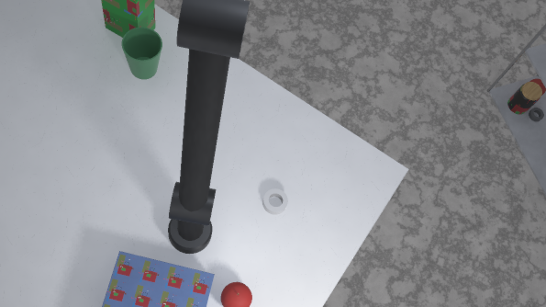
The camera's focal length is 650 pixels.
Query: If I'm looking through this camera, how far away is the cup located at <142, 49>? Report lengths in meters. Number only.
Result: 1.52
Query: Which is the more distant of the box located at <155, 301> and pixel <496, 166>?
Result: pixel <496, 166>
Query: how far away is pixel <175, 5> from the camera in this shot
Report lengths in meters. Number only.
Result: 2.69
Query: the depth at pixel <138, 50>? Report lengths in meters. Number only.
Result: 1.52
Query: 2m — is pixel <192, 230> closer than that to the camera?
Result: Yes
